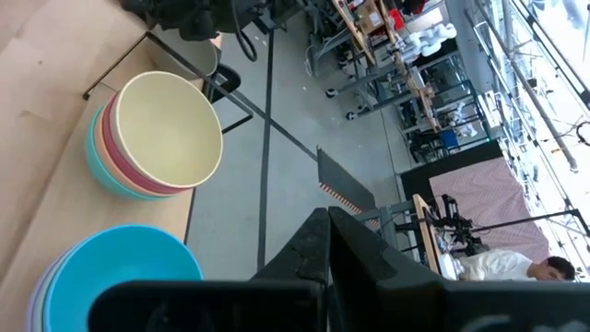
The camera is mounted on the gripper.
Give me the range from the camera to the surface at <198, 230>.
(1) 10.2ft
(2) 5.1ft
(2)
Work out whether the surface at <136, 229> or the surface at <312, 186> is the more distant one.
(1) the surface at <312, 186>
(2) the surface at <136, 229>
(1)
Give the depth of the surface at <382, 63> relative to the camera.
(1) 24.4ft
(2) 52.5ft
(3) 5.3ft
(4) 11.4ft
(4)
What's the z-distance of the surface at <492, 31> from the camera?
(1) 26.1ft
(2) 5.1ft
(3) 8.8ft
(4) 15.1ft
(4)
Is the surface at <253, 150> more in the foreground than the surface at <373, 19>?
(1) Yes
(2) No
(1)
